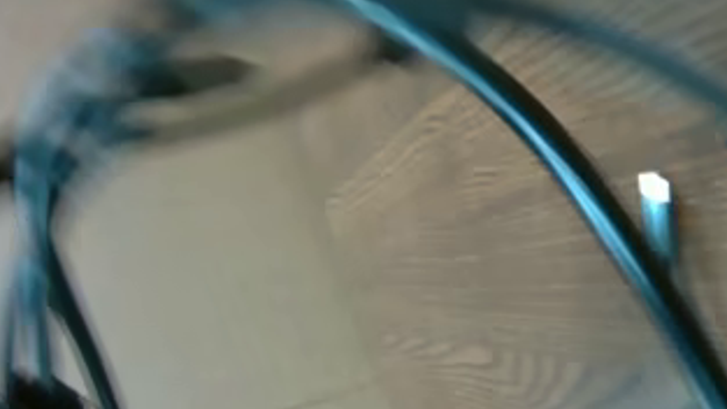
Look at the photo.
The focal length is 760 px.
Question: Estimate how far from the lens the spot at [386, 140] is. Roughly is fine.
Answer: 59cm.

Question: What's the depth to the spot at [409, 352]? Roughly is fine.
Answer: 74cm.

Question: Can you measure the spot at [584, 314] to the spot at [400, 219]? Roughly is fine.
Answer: 29cm.

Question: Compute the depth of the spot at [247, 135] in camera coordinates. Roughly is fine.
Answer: 96cm.

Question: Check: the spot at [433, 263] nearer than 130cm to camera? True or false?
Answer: True.

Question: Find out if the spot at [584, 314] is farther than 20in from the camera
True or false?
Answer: False.

